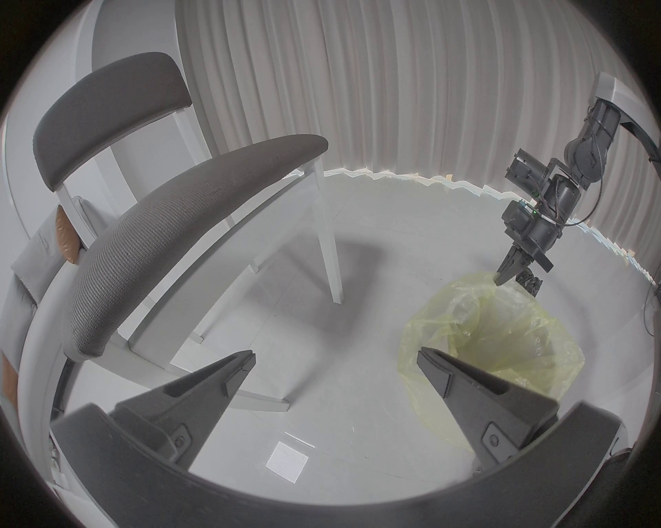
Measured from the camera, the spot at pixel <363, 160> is 123 cm away.
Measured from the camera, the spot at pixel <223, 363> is 7 cm away.
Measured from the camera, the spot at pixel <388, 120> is 96 cm away.
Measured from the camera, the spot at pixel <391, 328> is 47 cm away.
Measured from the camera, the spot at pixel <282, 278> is 65 cm away.
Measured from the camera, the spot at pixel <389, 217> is 83 cm away.
